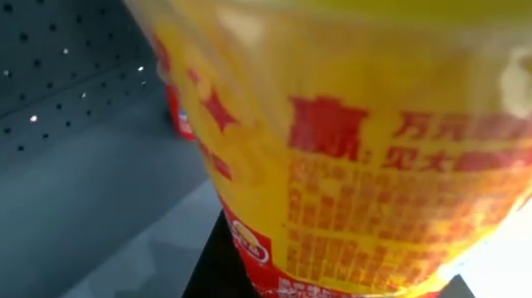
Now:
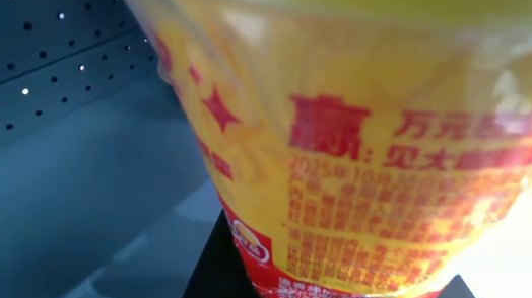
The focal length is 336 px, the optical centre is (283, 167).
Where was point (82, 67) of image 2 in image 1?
[84, 95]
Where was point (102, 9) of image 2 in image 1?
[100, 45]
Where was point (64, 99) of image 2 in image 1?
[68, 123]
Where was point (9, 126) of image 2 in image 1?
[19, 148]
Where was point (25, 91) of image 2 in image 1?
[34, 118]
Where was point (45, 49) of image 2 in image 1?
[51, 81]
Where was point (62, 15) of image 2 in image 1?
[66, 51]
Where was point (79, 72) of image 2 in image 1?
[81, 99]
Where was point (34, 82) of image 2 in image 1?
[41, 110]
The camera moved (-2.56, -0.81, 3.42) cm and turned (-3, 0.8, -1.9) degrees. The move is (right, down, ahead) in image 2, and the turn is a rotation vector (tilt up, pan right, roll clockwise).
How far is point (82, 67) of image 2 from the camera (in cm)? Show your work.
In image 1: (84, 95)
Lens distortion: small
Without the rotation = (84, 95) rotated by (3, -0.8, 1.9) degrees = (78, 69)
Disparity in x = 78 - 82 = -4 px, too small to triangulate
Estimated depth: about 31.9 cm
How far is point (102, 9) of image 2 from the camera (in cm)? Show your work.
In image 1: (100, 45)
Lens distortion: small
Without the rotation = (100, 45) rotated by (3, -0.8, 1.9) degrees = (94, 17)
Disparity in x = 94 - 102 = -8 px, too small to triangulate
Estimated depth: about 29.8 cm
